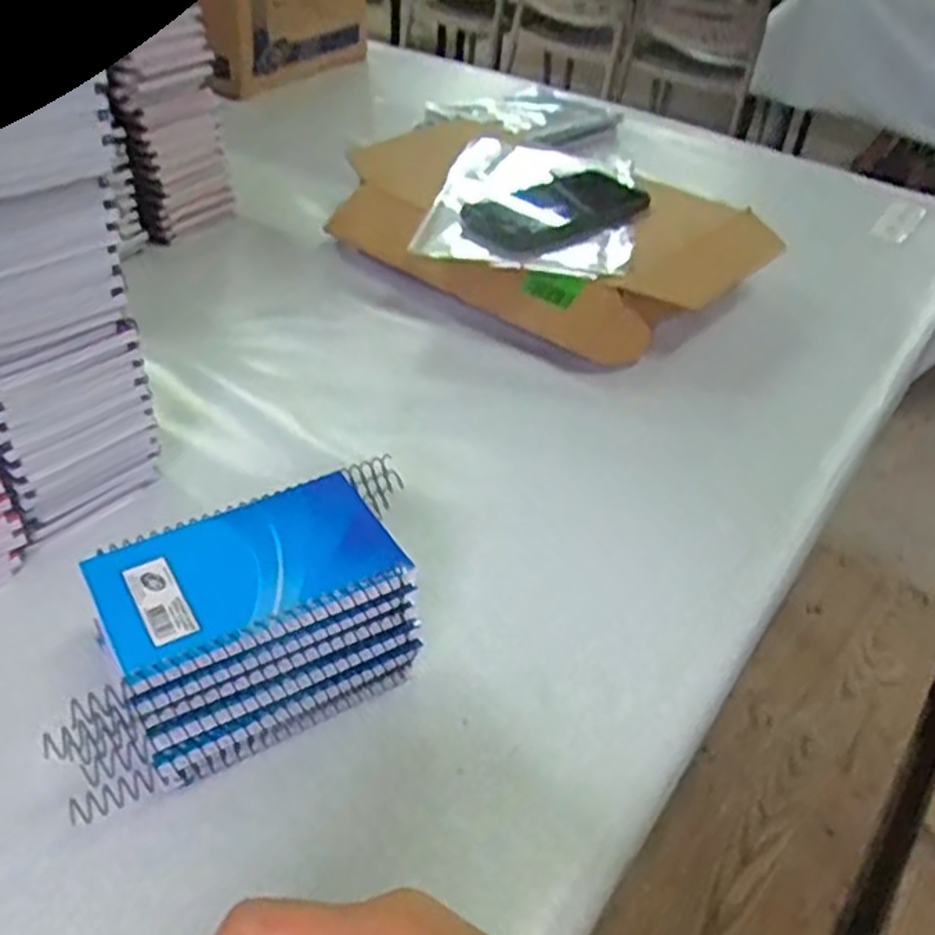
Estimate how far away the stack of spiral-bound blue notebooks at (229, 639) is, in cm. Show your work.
Opposite edges: (40, 738), (416, 592)
Physical span ≈ 19.1 cm
Span in the image = √((416 − 40)² + (738 − 592)²) = 403 px
Focal length ≈ 850 px
Depth = focal length × physical span ÷ span in the image = 850 × 19.1 ÷ 403 = 40.3 cm
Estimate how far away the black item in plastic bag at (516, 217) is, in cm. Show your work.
Opposite edges: (426, 212), (634, 247)
Physical span ≈ 18.7 cm
Span in the image = √((634 − 426)² + (247 − 212)²) = 211 px
Depth = focal length × physical span ÷ span in the image = 850 × 18.7 ÷ 211 = 75.3 cm
